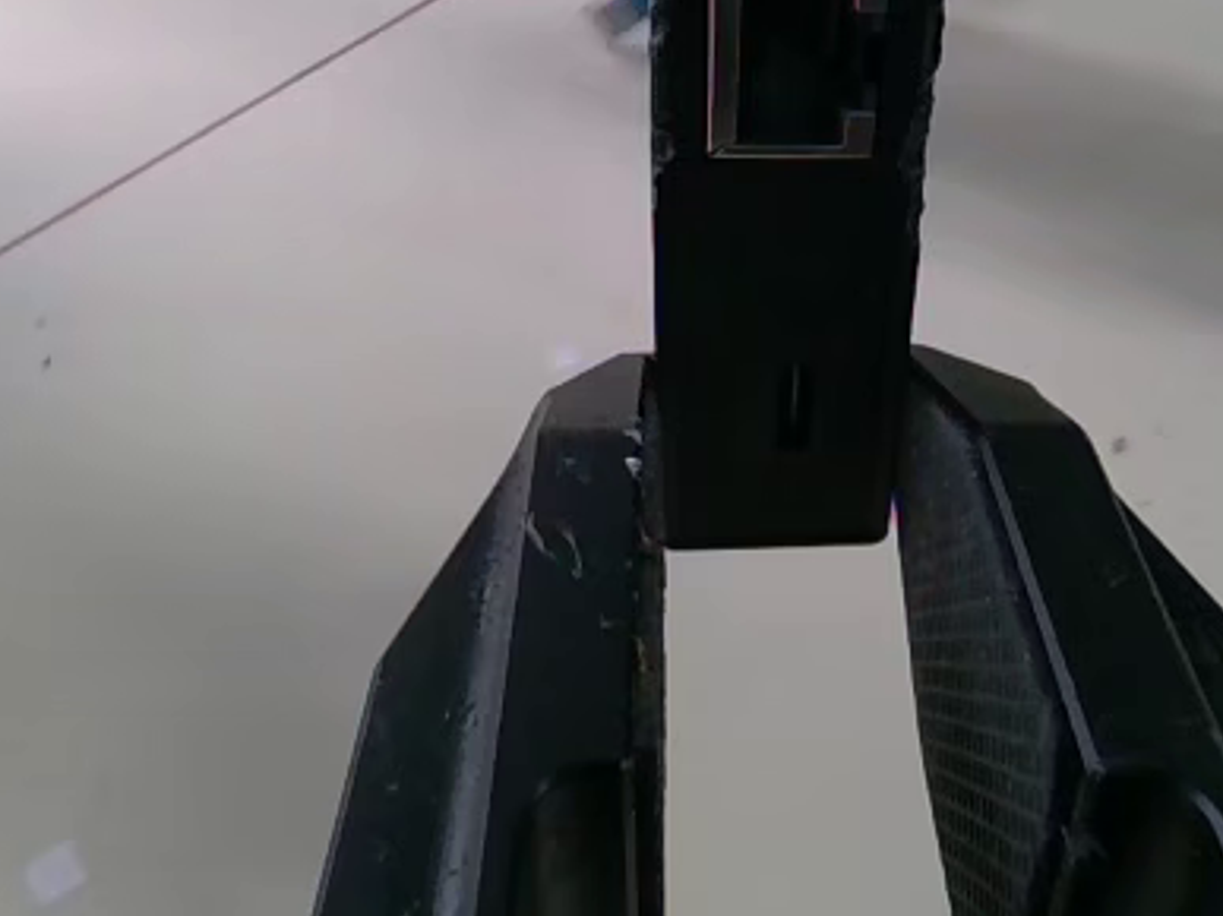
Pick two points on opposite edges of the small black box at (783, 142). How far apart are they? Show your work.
Actual size ≈ 1.9 cm
Opposite edges: (655, 142), (924, 142)
Apparent size = 924 − 655 = 269 px
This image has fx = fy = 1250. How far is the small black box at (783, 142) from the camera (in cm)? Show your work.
Depth = focal length × actual size / apparent size = 1250 × 1.9 / 269 = 8.8 cm
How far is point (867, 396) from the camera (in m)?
0.094
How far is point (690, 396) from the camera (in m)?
0.094
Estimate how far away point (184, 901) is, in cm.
10.0
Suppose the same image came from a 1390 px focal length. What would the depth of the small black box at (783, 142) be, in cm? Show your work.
Depth = focal length × actual size / apparent size = 1390 × 1.9 / 269 = 9.8 cm
